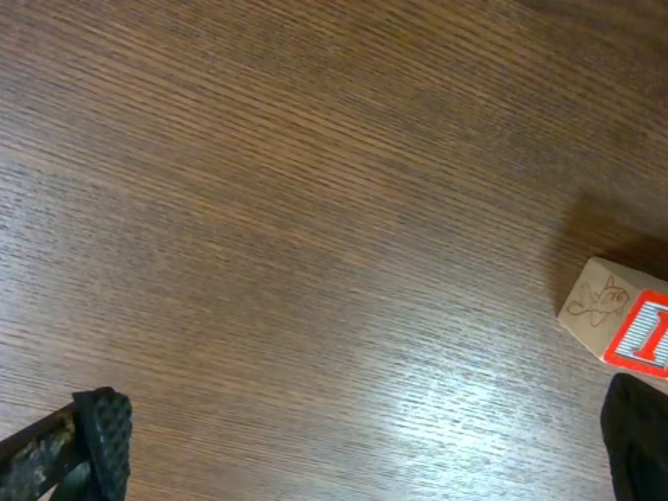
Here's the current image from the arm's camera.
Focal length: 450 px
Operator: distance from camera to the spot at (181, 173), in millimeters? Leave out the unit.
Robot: 154
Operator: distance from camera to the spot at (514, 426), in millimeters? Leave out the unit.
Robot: 199
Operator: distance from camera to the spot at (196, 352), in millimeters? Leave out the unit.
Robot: 178
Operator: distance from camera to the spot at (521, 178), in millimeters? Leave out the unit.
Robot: 160
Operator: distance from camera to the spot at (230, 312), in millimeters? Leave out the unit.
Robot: 173
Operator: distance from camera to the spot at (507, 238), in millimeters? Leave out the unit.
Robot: 168
